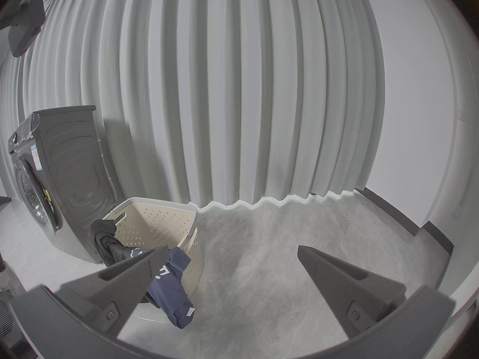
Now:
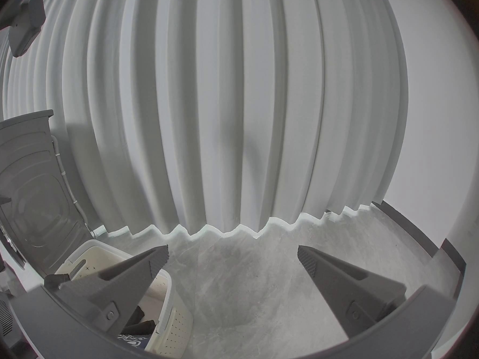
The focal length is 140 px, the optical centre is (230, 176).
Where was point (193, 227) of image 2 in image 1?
[202, 201]
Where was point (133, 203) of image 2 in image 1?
[155, 183]
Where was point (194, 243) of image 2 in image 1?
[203, 214]
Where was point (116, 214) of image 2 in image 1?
[140, 191]
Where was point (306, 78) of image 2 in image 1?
[286, 87]
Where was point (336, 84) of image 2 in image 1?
[312, 91]
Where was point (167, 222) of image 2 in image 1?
[182, 198]
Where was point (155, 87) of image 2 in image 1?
[178, 95]
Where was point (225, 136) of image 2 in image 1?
[228, 130]
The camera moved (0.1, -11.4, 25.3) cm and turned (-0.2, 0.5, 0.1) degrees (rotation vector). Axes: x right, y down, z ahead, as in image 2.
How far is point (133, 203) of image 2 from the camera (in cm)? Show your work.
Same point in image 1: (155, 183)
Lens distortion: too large to triangulate
Estimated depth ~ 72.1 cm
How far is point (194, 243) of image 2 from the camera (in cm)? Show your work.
Same point in image 1: (203, 214)
Lens distortion: too large to triangulate
Estimated depth ~ 76.9 cm
